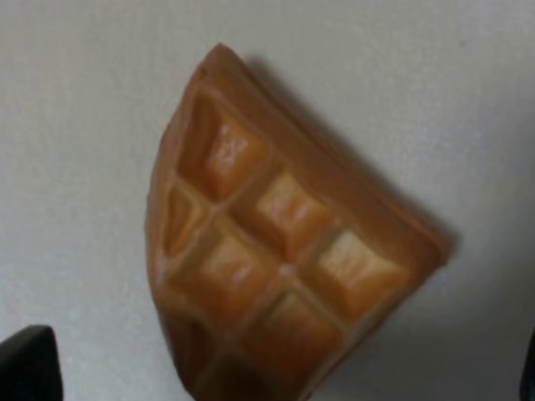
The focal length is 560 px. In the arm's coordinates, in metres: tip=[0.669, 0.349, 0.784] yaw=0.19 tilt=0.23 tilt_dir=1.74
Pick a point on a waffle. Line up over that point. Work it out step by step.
Waffle: pixel (281, 255)
Where the gripper would land: (286, 326)
Error right in the picture ≈ -0.001 m
Error up in the picture ≈ 0.020 m
Picture right, in the arm's axes = (cos(yaw), sin(yaw)) = (cos(0.19), sin(0.19)) = (0.982, 0.189)
Picture up, in the arm's axes = (-sin(yaw), cos(yaw)) = (-0.189, 0.982)
Move = error right * picture right + error up * picture up = -0.001 * (0.982, 0.189) + 0.020 * (-0.189, 0.982) = (-0.005, 0.019) m
New position = tip + move = (0.669, 0.349) + (-0.005, 0.019) = (0.664, 0.368) m
Length of the move = sqrt((-0.005)^2 + 0.019^2) = 0.01965 m
Lined up to begin with (within 0.02 m)? 0.01965 < 0.02, so yes
